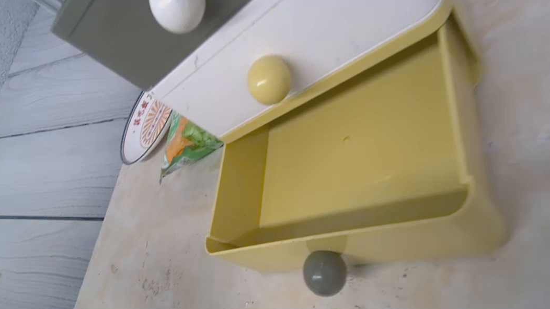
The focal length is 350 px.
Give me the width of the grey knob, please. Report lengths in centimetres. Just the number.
2.7
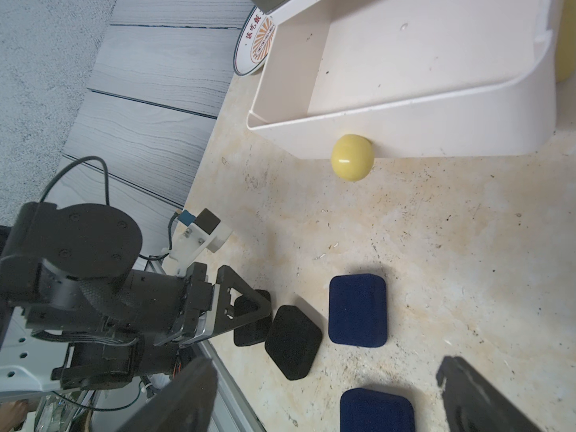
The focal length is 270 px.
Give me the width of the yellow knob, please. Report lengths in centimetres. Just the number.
2.7
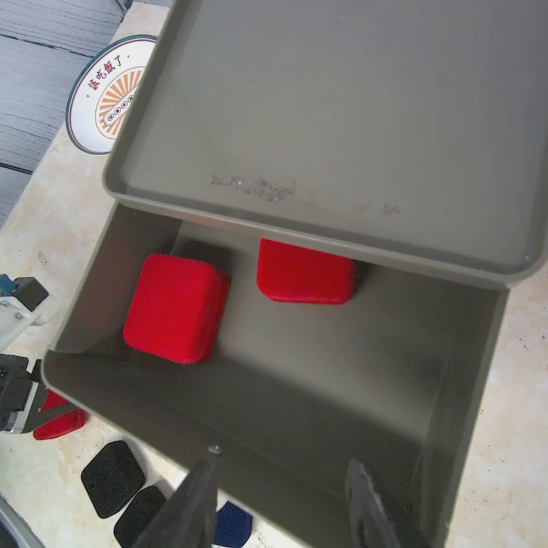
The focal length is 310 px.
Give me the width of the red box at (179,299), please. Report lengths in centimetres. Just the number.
5.4
